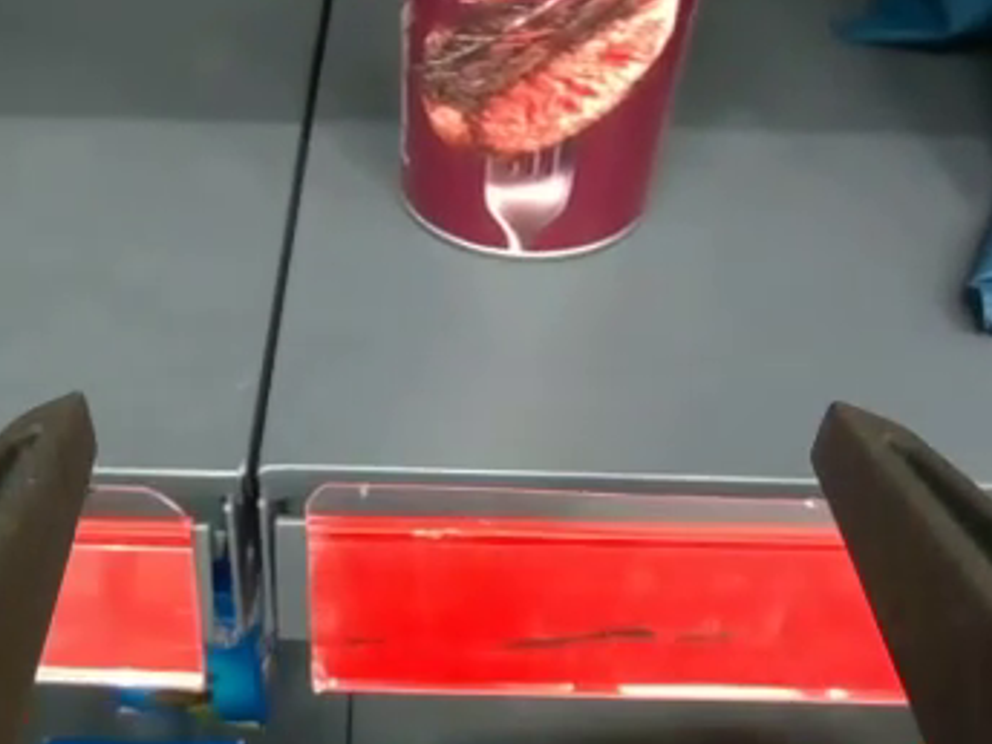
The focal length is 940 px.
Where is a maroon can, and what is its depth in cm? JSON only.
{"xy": [549, 21], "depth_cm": 20.5}
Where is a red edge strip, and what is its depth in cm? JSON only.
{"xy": [465, 604], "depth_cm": 20.5}
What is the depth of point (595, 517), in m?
0.199
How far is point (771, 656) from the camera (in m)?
0.208
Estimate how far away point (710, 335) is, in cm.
23.5
